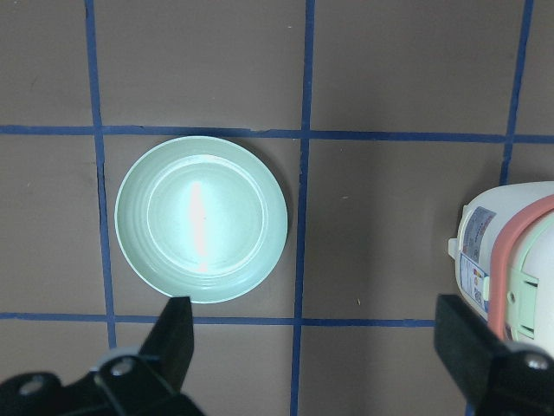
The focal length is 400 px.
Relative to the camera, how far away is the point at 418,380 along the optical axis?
0.518 m

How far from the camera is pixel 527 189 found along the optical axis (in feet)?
1.362

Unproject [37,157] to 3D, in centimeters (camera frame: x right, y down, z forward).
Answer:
(-28.8, -5.9, 47.4)

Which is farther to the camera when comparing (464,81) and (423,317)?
(423,317)

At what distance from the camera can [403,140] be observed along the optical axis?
0.475 m

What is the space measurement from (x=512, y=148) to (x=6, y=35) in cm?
60.4

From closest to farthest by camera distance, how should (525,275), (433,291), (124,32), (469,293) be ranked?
1. (525,275)
2. (469,293)
3. (124,32)
4. (433,291)

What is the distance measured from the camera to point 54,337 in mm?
505

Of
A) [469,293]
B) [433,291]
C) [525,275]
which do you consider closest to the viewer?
[525,275]

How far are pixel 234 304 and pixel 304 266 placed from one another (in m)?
0.100

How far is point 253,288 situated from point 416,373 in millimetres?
241

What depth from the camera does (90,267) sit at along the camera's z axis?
0.493m

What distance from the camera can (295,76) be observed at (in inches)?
18.24

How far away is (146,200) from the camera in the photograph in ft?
1.561

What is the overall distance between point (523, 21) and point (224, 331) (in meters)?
0.511

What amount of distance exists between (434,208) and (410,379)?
22.4cm

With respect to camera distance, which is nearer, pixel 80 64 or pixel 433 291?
pixel 80 64

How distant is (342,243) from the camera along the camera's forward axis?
1.613 ft

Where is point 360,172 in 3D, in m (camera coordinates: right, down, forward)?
(0.095, -0.042, 0.480)

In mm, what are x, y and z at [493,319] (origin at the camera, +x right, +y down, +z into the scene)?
(186, 98, 348)

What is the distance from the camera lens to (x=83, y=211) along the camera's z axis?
0.483 metres

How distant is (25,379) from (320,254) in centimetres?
40.9
